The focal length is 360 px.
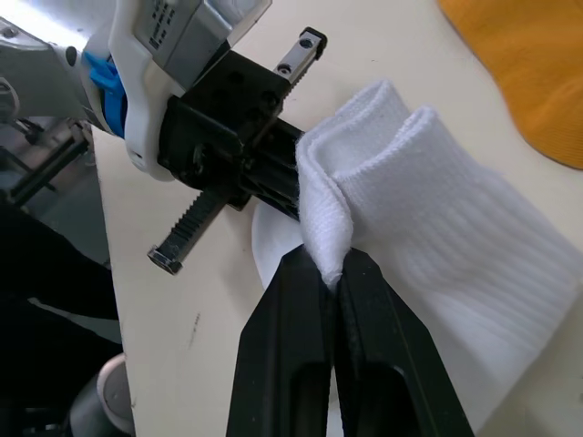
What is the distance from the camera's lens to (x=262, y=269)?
6.46 inches

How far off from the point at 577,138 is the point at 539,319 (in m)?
0.080

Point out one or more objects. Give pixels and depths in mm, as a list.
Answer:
- white socks (436, 247): 92 mm

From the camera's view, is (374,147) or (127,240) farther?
(127,240)

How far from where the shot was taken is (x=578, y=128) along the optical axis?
0.136 m

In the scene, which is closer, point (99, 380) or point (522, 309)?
point (522, 309)

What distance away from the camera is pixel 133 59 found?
0.341 ft

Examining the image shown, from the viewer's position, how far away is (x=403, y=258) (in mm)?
93

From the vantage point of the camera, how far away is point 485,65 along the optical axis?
17.5 cm

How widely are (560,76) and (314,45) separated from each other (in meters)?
0.105

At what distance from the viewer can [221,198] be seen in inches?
5.79

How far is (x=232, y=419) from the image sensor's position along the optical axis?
54 millimetres

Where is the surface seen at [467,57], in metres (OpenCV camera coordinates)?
(0.092, -0.083, 0.184)

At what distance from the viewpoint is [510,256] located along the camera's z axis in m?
0.098

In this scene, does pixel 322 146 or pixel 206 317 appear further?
pixel 206 317

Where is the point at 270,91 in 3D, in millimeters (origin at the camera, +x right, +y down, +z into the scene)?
(-8, -44, 123)

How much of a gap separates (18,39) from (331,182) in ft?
0.427

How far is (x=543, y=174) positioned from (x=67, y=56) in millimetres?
189
